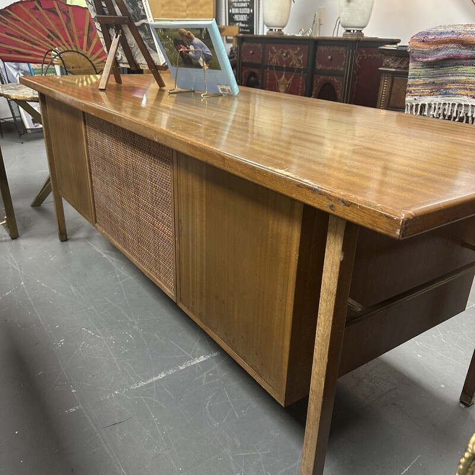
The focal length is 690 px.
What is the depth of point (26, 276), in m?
2.81
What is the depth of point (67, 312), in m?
2.57
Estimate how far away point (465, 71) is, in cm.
289.7
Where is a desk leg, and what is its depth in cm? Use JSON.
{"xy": [53, 173], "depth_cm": 308.8}
